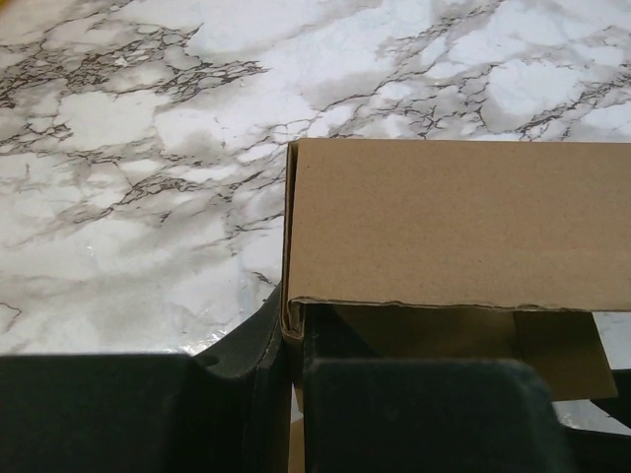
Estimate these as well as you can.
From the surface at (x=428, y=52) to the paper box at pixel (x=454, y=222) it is 21 cm.
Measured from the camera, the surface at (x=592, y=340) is 15 cm away.
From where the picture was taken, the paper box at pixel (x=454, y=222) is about 9 cm away.
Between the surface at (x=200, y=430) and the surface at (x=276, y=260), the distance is 17 cm.
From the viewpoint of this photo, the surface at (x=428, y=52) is 26 cm away.
